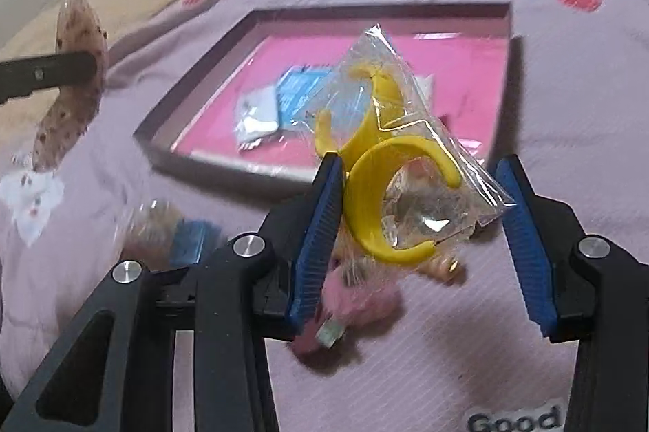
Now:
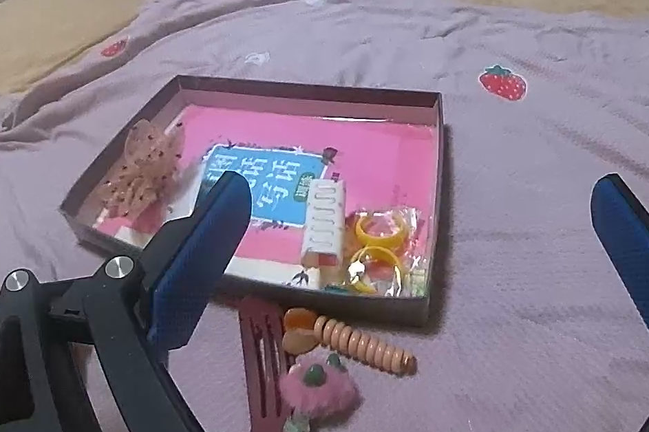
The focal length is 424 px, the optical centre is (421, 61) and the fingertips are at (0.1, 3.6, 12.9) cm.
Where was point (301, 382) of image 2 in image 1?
[340, 284]
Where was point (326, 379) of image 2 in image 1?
[366, 280]
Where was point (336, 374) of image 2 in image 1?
[379, 278]
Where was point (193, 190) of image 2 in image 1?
[267, 110]
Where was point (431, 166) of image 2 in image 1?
[500, 73]
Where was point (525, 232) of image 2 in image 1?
[594, 135]
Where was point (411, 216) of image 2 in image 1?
[478, 122]
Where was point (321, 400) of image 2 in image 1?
[357, 302]
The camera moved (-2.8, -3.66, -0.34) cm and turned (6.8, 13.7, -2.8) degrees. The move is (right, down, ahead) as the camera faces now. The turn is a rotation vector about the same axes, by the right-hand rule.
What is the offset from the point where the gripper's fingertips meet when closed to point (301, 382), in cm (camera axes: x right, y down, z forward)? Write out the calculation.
Match in image 1: (340, 284)
Lens distortion: too large to triangulate
Depth ≈ 16.9 cm
Right of the camera ≈ -6.4 cm
Down from the camera ≈ 17.0 cm
From the fingertips = (right, down, depth) − fingertips = (-6.4, 17.0, 16.9) − (0.1, 3.6, 12.9) = (-6.5, 13.4, 4.0) cm
Between the fingers? no
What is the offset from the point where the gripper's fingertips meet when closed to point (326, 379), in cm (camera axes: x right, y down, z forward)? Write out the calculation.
Match in image 1: (366, 280)
Lens distortion: too large to triangulate
Depth ≈ 17.3 cm
Right of the camera ≈ -5.0 cm
Down from the camera ≈ 16.9 cm
From the fingertips = (right, down, depth) − fingertips = (-5.0, 16.9, 17.3) − (0.1, 3.6, 12.9) = (-5.1, 13.3, 4.4) cm
Between the fingers? no
